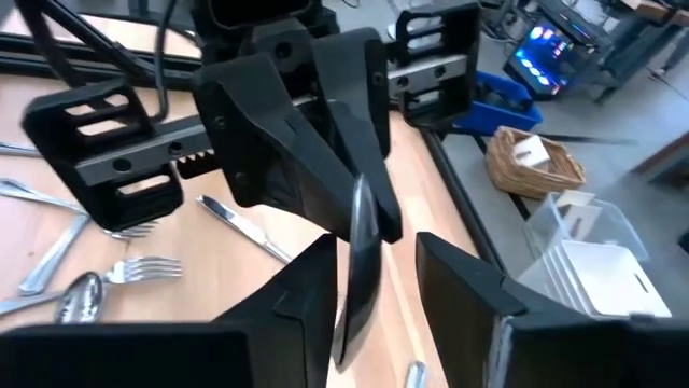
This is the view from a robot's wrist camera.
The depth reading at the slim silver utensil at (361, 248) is 8.5 centimetres.
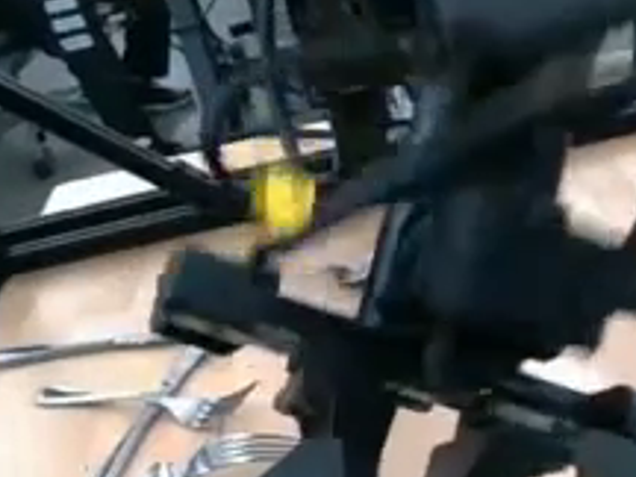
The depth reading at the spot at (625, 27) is 25.1 centimetres.
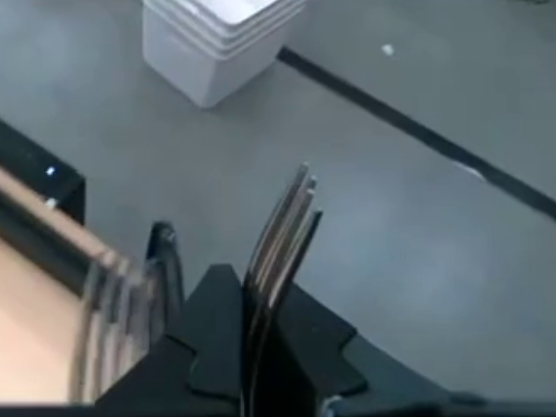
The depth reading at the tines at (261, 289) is 9.3 centimetres.
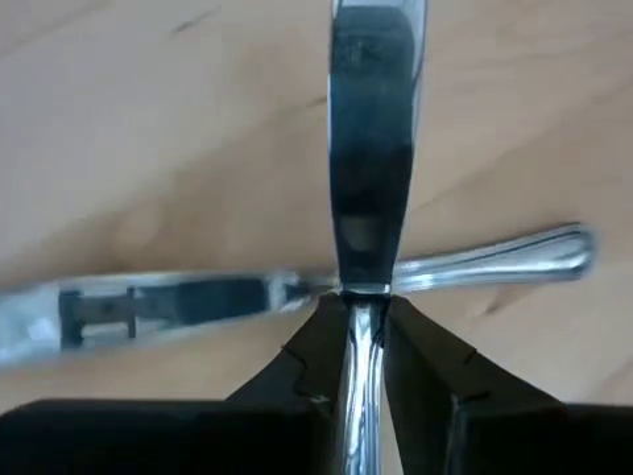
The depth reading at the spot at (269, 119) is 13.2 centimetres.
